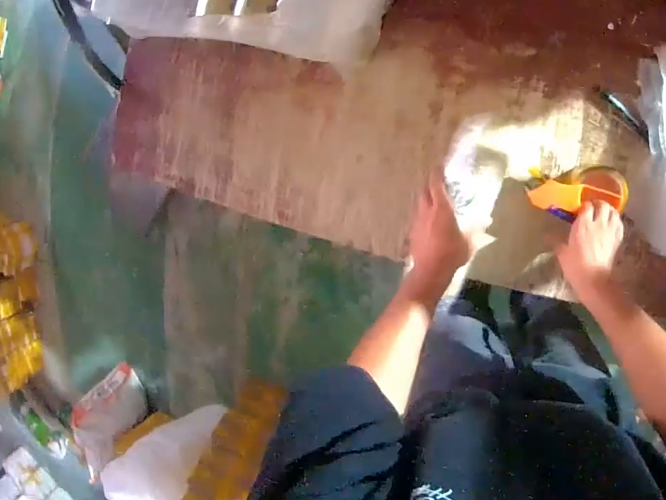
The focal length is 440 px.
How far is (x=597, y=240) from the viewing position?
1.673 feet

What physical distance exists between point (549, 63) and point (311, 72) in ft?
1.28

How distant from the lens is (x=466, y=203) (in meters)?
0.58

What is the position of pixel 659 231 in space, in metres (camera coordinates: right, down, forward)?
(0.503, -0.015, 0.538)

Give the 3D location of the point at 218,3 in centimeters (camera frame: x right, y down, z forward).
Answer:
(-22.1, -38.7, 62.9)

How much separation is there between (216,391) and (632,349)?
1.96m

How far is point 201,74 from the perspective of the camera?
0.77m

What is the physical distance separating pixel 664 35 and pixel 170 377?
2.42m

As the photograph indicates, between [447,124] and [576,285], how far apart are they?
12.57 inches

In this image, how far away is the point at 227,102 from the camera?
30.04 inches

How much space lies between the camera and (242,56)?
0.73m

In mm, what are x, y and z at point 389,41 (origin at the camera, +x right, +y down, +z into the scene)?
(77, -329, 632)

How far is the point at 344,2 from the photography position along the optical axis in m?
0.53

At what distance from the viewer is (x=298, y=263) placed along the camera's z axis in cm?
167.6

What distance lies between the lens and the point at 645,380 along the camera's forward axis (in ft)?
1.23

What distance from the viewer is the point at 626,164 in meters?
0.56
